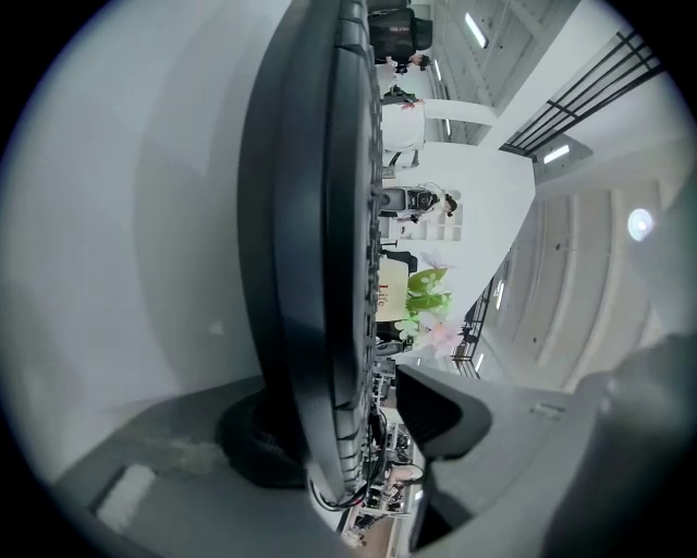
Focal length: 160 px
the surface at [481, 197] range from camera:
2.2 meters
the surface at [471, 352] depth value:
4.1 meters
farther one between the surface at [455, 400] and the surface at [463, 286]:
The surface at [463, 286]
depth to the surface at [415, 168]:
2.4 meters
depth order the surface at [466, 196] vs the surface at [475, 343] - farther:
The surface at [475, 343]
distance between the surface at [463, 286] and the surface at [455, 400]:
3.2 meters
